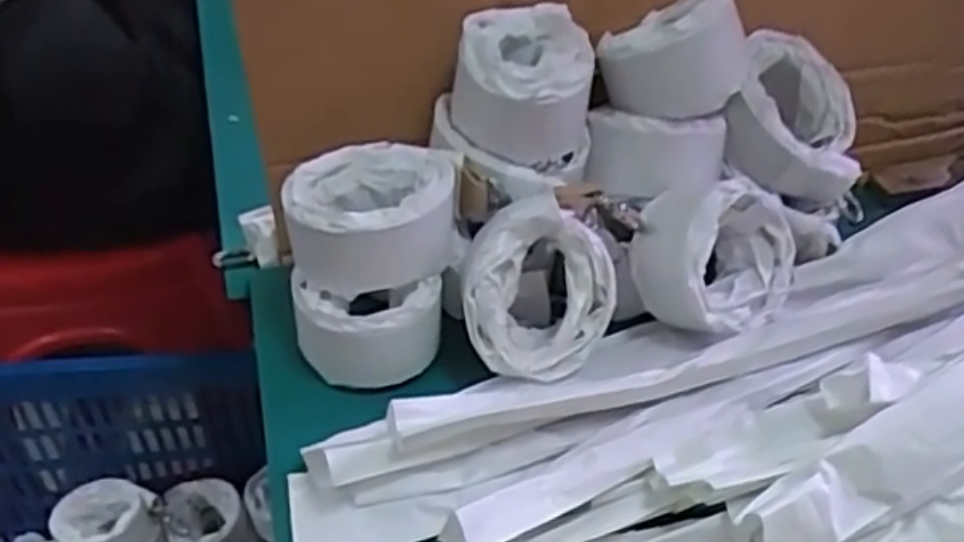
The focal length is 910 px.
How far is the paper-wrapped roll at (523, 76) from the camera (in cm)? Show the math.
Opposite edges: (540, 2), (540, 170)
Physical size ≈ 10.1 cm
Apparent size = 170 - 2 = 168 px
Depth = focal length * physical size / apparent size = 910 * 10.1 / 168 = 54.7 cm
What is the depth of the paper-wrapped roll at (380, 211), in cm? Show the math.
Opposite edges: (283, 211), (456, 211)
Physical size ≈ 10.1 cm
Apparent size = 456 - 283 = 173 px
Depth = focal length * physical size / apparent size = 910 * 10.1 / 173 = 53.1 cm
